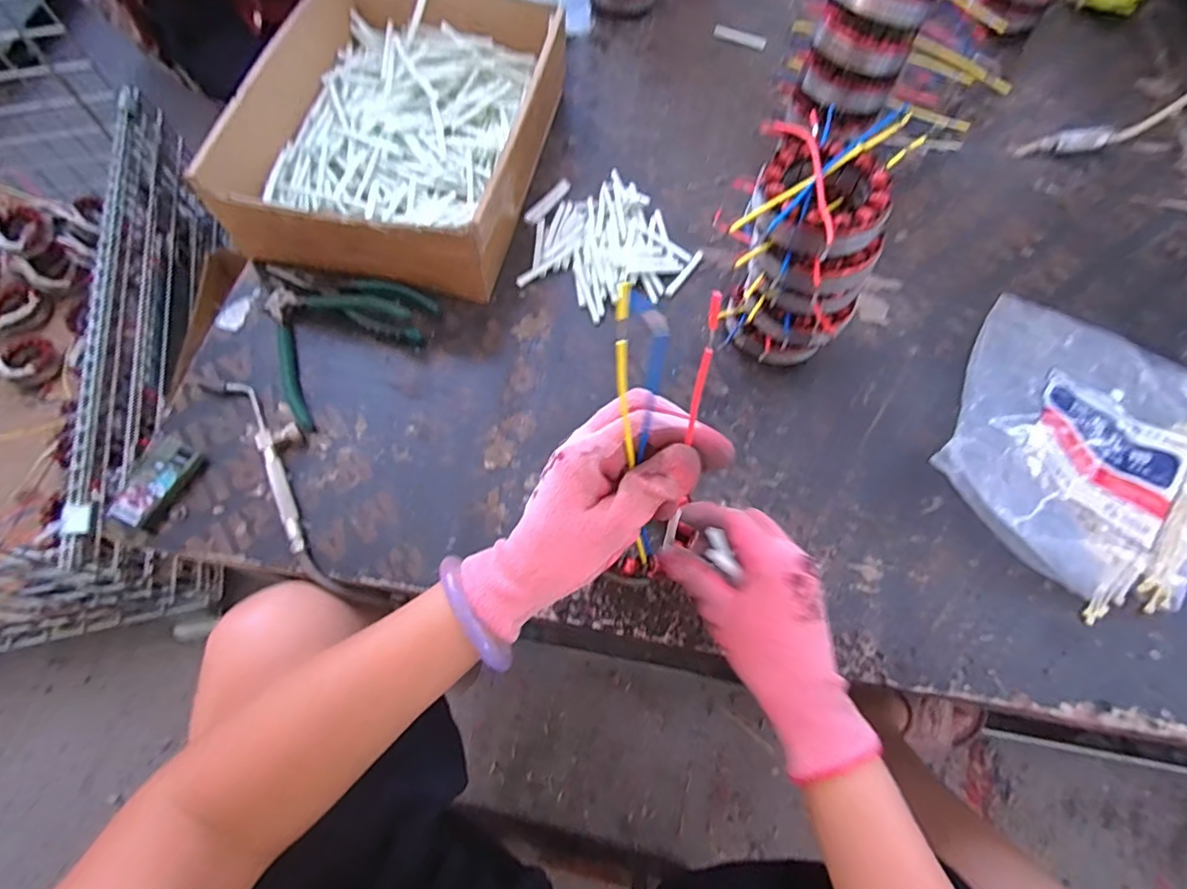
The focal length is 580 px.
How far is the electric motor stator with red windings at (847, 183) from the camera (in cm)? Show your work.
Edge pixels: (753, 202), (891, 202)
Real span ~ 9.3 cm
Span in pixels = 891 - 753 = 138 px
Distance = focal length * real span / span in pixels = 580 * 9.3 / 138 = 39.1 cm
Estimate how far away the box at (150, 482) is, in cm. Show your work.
Edge pixels: (186, 444), (123, 526)
Real span ~ 8.0 cm
Span in pixels = sqrt((186 - 123)**2 + (526 - 444)**2) = 103 px
Distance = focal length * real span / span in pixels = 580 * 8.0 / 103 = 45.0 cm
